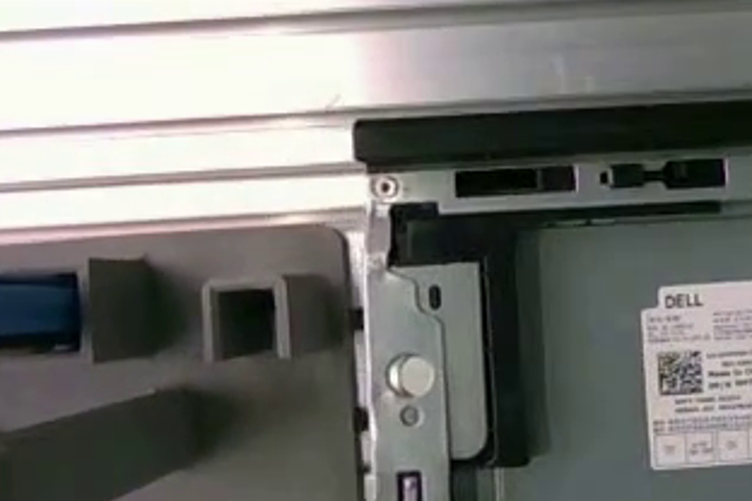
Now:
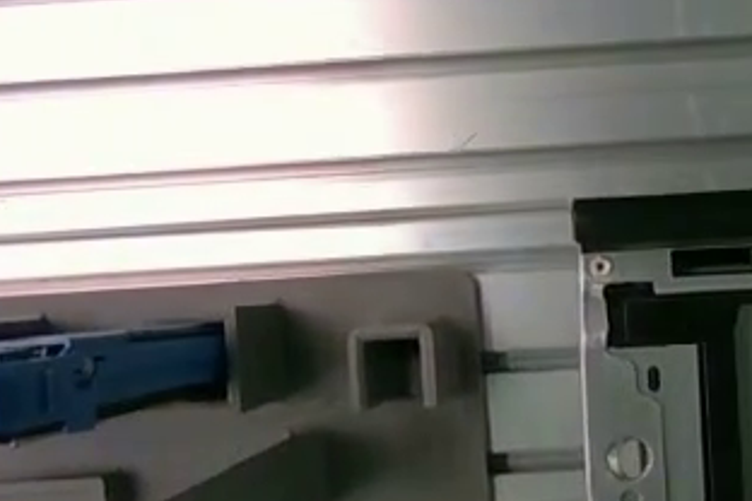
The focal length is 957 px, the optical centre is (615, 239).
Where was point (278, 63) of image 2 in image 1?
[146, 20]
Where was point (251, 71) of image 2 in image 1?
[119, 27]
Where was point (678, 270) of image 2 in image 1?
[462, 191]
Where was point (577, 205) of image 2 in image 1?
[359, 125]
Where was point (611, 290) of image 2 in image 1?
[396, 210]
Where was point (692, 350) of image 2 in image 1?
[474, 269]
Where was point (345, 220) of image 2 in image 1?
[213, 177]
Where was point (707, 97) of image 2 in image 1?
[574, 56]
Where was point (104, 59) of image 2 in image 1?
out of view
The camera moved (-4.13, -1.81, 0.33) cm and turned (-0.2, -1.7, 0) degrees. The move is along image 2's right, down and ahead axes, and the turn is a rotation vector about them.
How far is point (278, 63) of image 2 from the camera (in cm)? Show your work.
In image 1: (146, 20)
Lens distortion: small
With the camera's turn undone = (146, 20) rotated by (0.2, 1.7, 0) degrees = (180, 20)
Disparity in x = 180 - 278 = -98 px
Pixels from centre = 180 - 615 = -435 px
Depth = (focal length * move right - pixels from centre * move ahead) / disparity = (957 * (-4.13) - (-435) * 0.33) / (-98) = (-3952.41 - (-143.55)) / (-98) = -3808.86 / (-98) = 38.9 cm
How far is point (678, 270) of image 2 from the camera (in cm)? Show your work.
In image 1: (462, 191)
Lens distortion: small
With the camera's turn undone = (462, 191) rotated by (0.2, 1.7, 0) degrees = (491, 188)
Disparity in x = 491 - 678 = -187 px
Pixels from centre = 491 - 615 = -124 px
Depth = (focal length * move right - pixels from centre * move ahead) / disparity = (957 * (-4.13) - (-124) * 0.33) / (-187) = (-3952.41 - (-40.92)) / (-187) = -3911.49 / (-187) = 20.9 cm
